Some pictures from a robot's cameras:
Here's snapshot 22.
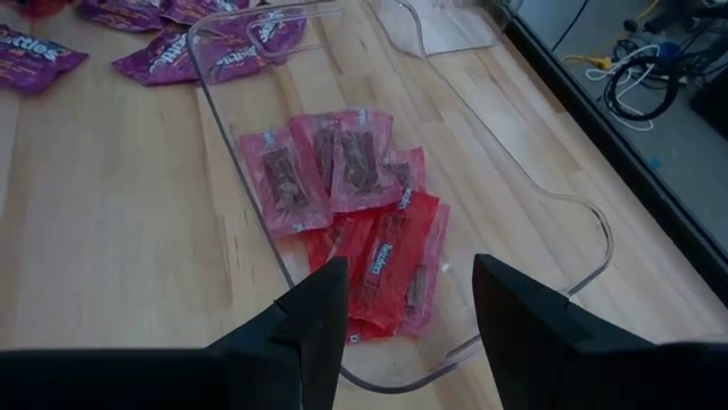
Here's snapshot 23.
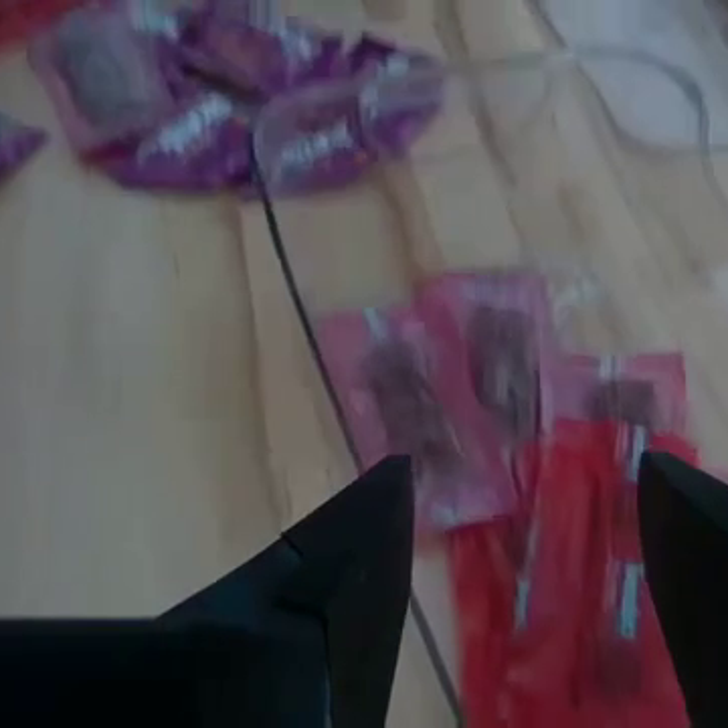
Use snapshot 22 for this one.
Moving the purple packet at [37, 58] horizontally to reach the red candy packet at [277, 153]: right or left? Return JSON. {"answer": "right"}
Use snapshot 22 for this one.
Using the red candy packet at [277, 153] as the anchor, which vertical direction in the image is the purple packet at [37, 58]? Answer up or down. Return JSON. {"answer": "up"}
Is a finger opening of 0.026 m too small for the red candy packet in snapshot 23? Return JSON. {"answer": true}
